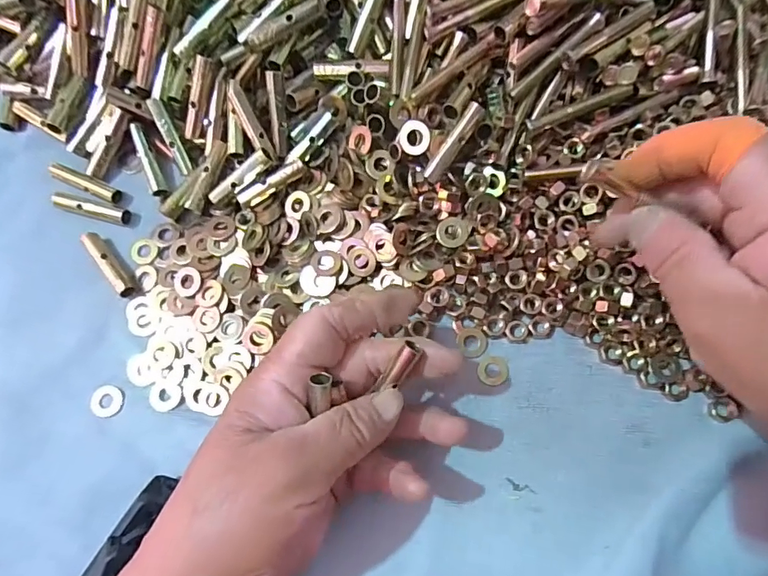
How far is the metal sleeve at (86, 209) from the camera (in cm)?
28.0
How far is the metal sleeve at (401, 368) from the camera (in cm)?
21.1
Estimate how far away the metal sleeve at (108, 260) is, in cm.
27.2
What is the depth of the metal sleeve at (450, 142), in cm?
24.5
